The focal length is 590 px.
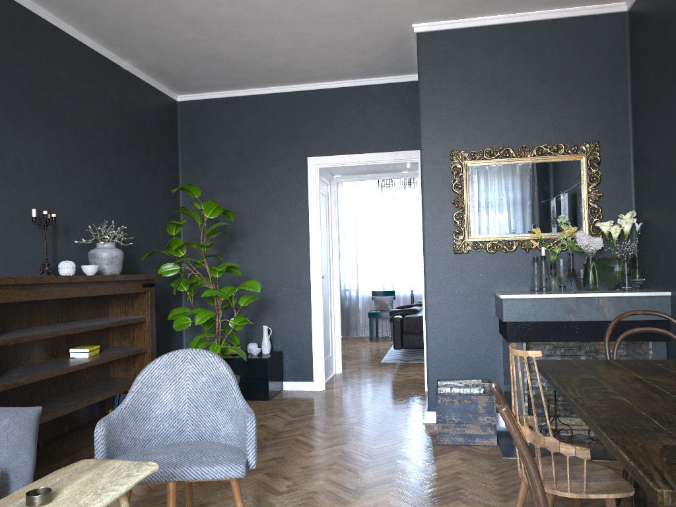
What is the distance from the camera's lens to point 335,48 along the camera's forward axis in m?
4.85

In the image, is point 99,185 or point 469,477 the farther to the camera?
point 99,185

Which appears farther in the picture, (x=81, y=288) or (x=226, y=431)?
(x=81, y=288)

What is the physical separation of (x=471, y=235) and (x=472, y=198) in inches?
10.8

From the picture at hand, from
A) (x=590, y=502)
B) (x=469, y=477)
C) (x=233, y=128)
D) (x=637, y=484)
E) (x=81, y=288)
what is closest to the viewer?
(x=637, y=484)

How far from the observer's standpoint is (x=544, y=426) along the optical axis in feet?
13.4

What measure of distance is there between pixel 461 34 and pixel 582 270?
1.95 m

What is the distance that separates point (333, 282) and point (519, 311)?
3121 millimetres

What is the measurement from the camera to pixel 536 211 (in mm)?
4255

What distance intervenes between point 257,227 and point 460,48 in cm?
259

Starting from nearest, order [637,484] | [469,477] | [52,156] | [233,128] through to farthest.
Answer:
[637,484]
[469,477]
[52,156]
[233,128]

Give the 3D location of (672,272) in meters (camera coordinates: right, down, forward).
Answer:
(2.00, 0.06, 3.51)

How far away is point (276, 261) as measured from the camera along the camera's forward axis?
581 cm

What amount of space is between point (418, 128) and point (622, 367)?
11.9ft

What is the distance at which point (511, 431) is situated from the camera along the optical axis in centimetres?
144

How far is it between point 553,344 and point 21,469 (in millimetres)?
3376

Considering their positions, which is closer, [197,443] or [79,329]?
[197,443]

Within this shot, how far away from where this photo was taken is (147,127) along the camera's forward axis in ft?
17.7

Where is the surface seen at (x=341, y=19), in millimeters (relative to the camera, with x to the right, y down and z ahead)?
(27, -1786, 4295)

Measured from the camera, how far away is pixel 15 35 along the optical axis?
12.3 ft

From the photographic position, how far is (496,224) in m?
4.31

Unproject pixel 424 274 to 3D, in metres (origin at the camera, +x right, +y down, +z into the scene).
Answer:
(0.66, 0.09, 4.42)

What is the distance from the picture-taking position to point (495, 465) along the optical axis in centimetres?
340
